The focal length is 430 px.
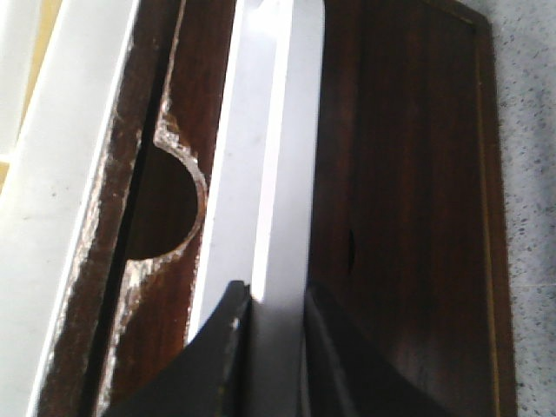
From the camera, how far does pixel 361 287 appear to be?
193mm

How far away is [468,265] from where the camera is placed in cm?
22.2

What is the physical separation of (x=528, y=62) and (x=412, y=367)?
0.607 feet

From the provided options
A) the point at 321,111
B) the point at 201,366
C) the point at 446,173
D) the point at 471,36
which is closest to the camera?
the point at 201,366

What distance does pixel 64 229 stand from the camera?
0.511ft

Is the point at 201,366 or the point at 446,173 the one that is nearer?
the point at 201,366

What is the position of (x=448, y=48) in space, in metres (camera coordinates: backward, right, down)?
(-0.253, 0.100, -0.084)

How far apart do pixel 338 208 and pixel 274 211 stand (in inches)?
3.81

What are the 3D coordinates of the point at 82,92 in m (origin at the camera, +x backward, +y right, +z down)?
(-0.167, -0.076, -0.038)

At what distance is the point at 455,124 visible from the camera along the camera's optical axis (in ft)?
0.788

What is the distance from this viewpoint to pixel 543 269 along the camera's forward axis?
21.6 centimetres

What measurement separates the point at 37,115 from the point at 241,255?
0.095 meters

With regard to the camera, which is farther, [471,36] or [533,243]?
[471,36]

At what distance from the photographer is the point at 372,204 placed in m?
0.205

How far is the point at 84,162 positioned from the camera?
163 mm

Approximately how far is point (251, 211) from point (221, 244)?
0.048 feet

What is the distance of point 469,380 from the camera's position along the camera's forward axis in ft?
0.684

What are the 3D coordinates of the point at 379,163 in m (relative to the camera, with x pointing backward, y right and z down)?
(-0.212, 0.050, -0.014)

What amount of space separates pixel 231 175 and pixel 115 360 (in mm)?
75

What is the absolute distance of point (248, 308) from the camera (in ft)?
0.315

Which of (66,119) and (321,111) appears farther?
(321,111)

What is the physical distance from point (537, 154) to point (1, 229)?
251 mm

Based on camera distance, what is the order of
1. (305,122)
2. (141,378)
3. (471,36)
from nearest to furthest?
(305,122) < (141,378) < (471,36)
